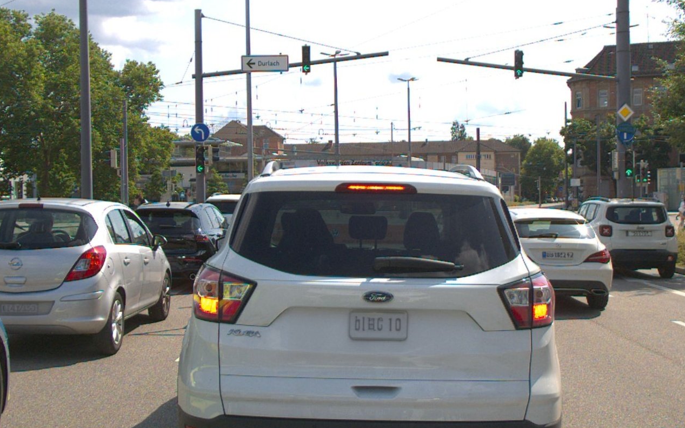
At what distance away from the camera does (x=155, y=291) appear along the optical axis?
10.2 m

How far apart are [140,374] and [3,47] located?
76.5 meters

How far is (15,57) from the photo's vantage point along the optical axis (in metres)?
75.4

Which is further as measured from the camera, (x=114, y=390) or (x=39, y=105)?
(x=39, y=105)

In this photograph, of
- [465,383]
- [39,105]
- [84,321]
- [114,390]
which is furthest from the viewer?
[39,105]

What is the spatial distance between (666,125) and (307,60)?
37.7 ft

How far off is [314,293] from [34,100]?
8043 cm

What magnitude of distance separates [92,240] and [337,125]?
68537 millimetres

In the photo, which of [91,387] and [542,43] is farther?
[542,43]

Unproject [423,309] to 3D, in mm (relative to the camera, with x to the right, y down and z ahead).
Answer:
(329, 372, 3562)

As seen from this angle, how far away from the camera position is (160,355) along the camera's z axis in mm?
8390

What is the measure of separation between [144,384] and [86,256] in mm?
1649

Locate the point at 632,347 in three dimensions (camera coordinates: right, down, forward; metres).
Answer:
(3.14, 1.38, 9.49)

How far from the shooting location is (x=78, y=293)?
328 inches

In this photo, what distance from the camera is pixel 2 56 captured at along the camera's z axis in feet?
254

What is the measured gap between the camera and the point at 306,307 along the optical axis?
3633 mm

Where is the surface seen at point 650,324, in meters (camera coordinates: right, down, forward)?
(3.99, 1.36, 11.34)

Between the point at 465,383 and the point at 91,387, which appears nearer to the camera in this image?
the point at 465,383

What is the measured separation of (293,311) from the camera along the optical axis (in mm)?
3598

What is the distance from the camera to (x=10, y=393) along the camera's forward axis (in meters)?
5.26

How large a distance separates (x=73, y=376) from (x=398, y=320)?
491 cm

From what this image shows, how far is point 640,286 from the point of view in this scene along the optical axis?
1634 centimetres

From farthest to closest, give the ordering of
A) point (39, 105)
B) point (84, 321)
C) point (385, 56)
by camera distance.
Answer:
point (39, 105), point (385, 56), point (84, 321)
